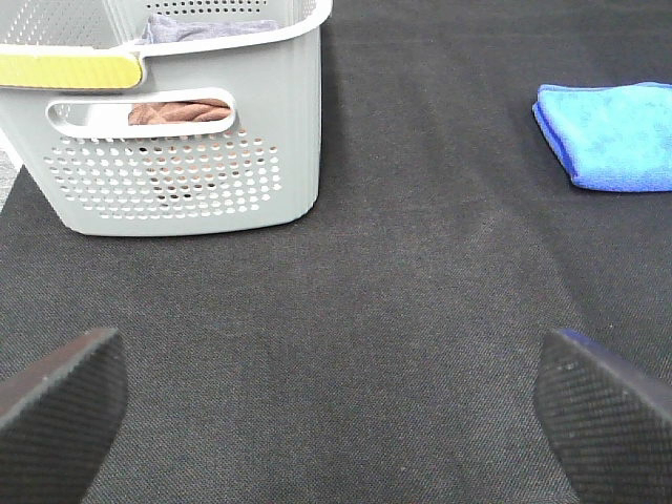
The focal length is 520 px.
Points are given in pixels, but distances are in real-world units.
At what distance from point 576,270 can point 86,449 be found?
403mm

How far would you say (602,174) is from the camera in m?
0.465

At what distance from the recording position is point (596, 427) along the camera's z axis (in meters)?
0.099

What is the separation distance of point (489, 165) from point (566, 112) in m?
0.089

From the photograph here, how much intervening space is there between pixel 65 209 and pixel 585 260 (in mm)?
421

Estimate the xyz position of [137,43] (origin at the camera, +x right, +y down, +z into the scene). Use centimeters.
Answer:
(-22.2, -20.9, 58.8)

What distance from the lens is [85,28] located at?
529 millimetres

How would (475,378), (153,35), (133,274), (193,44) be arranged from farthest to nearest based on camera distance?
(153,35) > (133,274) > (475,378) > (193,44)

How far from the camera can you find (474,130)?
0.536 metres

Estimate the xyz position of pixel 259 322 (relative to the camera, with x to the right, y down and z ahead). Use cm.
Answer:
(-5.6, 7.1, 39.4)

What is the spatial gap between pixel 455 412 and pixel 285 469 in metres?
0.117

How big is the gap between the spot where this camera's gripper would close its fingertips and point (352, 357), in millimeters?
261

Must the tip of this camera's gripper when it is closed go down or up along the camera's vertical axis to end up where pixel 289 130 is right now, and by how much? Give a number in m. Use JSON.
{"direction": "up", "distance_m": 0.102}

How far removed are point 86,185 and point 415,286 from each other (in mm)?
262

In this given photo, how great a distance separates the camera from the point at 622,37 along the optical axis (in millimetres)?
644

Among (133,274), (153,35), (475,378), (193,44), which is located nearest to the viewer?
(193,44)

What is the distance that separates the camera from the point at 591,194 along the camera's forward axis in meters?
0.478

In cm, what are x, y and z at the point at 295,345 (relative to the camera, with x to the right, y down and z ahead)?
(-2.8, 8.6, 38.0)

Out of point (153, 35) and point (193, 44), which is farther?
point (153, 35)

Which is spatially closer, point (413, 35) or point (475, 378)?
point (475, 378)

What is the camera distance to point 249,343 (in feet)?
1.254

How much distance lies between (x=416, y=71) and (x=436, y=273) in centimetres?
28.6

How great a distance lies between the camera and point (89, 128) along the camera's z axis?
34.4 centimetres

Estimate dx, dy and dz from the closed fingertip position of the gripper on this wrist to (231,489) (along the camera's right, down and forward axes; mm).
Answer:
(-62, 127, 198)

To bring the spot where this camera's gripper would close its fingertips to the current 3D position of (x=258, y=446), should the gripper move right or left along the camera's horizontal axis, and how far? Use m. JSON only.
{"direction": "left", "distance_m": 0.048}

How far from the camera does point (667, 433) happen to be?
0.080m

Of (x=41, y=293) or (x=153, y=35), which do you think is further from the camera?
(x=153, y=35)
